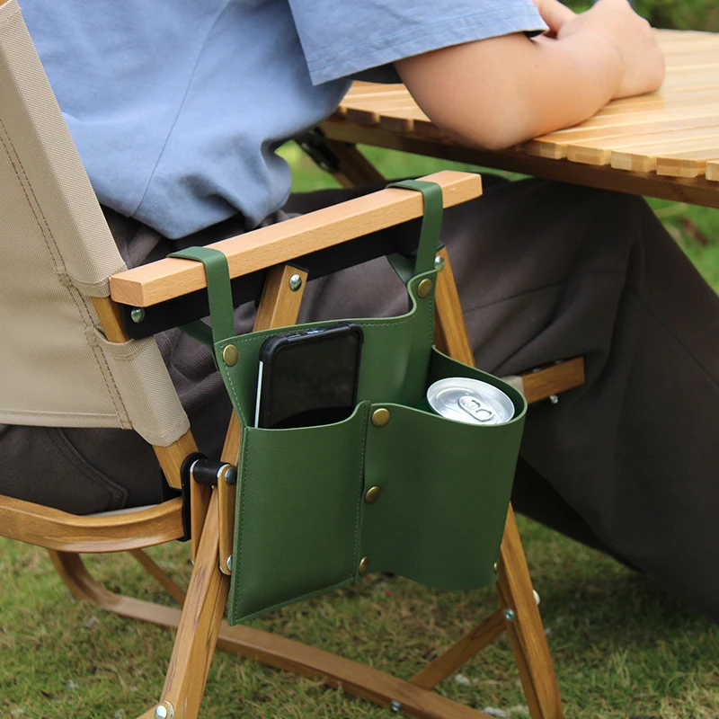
The green leather chair pouch at [362, 456] measures eighteen centimetres across.
The real width of the smartphone in pocket at [308, 377] is roughly seven centimetres.
Going straight from the aluminum soda can at [470, 401] to the green leather chair pouch at [362, 456] covers nine centimetres.
The z-distance from the camera to the aluminum soda can at [470, 401] is one hundred eight centimetres.
